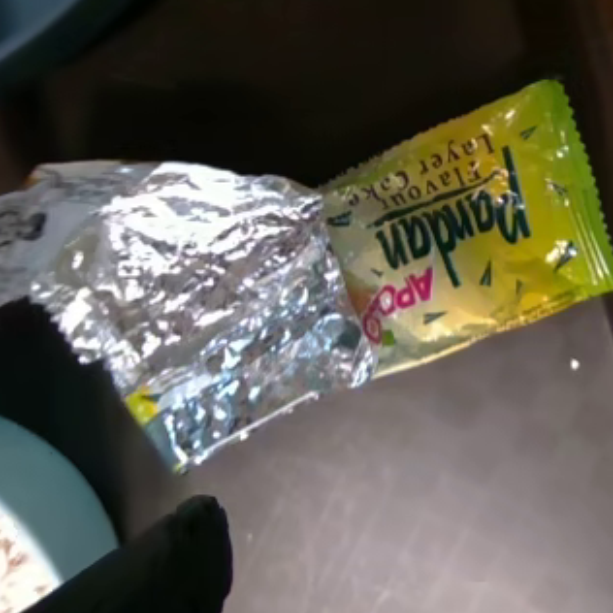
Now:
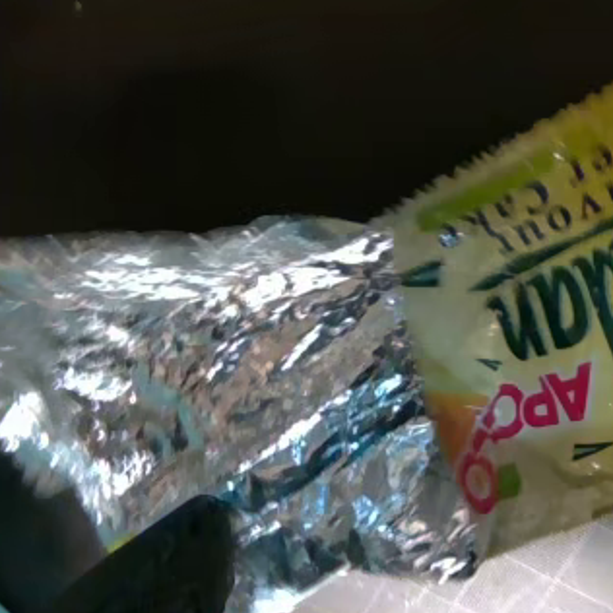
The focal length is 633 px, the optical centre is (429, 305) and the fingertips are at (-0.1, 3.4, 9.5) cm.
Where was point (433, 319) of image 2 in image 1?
[346, 244]
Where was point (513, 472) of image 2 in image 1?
[390, 334]
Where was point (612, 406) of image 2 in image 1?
[444, 292]
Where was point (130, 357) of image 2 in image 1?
[152, 273]
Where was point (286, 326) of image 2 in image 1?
[253, 255]
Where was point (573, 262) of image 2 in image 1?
[422, 214]
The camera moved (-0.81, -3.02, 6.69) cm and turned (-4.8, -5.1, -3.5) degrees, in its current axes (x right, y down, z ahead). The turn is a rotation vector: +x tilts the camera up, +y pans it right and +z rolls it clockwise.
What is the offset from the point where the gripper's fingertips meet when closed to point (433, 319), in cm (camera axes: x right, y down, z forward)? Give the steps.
Match in image 1: (346, 244)
Lens distortion: small
Without the rotation = (346, 244) rotated by (4.8, 5.1, 3.5) degrees = (408, 187)
Disparity in y = 187 - 319 = -132 px
Pixels from centre = 187 - 305 = -118 px
Depth = (focal length * move down - pixels from centre * move ahead) / disparity = (633 * (-3.02) - (-118) * 6.69) / (-132) = (-1911.66 - (-789.42)) / (-132) = -1122.24 / (-132) = 8.5 cm
Right of the camera = (x - centre x) * depth / focal length = (433 - 429) * 8.5 / 633 = 0.1 cm
Down from the camera = (y - centre y) * depth / focal length = (319 - 305) * 8.5 / 633 = 0.2 cm
Offset = (right, down, depth) - fingertips = (0.1, 0.2, 8.5) - (-0.1, 3.4, 9.5) = (0.2, -3.2, -1.0) cm
Between the fingers? no
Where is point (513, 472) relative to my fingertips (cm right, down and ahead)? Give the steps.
Match in image 1: (390, 334)
Lens distortion: small
Without the rotation = (390, 334) rotated by (4.8, 5.1, 3.5) degrees = (446, 280)
Disparity in y = 280 - 472 = -192 px
Pixels from centre = 280 - 305 = -25 px
Depth = (focal length * move down - pixels from centre * move ahead) / disparity = (633 * (-3.02) - (-25) * 6.69) / (-192) = (-1911.66 - (-167.25)) / (-192) = -1744.41 / (-192) = 9.1 cm
Right of the camera = (x - centre x) * depth / focal length = (513 - 429) * 9.1 / 633 = 1.2 cm
Down from the camera = (y - centre y) * depth / focal length = (472 - 305) * 9.1 / 633 = 2.4 cm
Offset = (right, down, depth) - fingertips = (1.2, 2.4, 9.1) - (-0.1, 3.4, 9.5) = (1.3, -1.0, -0.4) cm
Between the fingers? maybe
